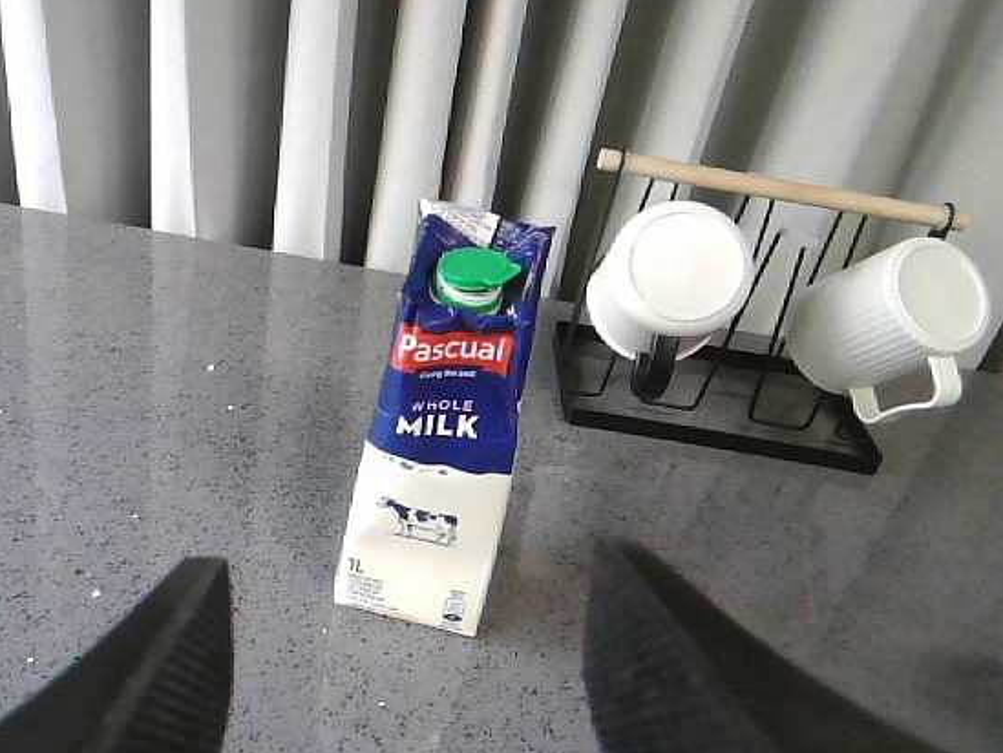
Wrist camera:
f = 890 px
[INFO] width of the cup at x=671, y=282 in scene: 8.1 centimetres
[INFO] the cup at x=671, y=282 len: 11.6 centimetres
[INFO] required jaw opening for the green cap at x=472, y=273: 2.9 centimetres
[INFO] the green cap at x=472, y=273 camera range: 37.2 centimetres
[INFO] the cup at x=671, y=282 z-depth: 55.4 centimetres
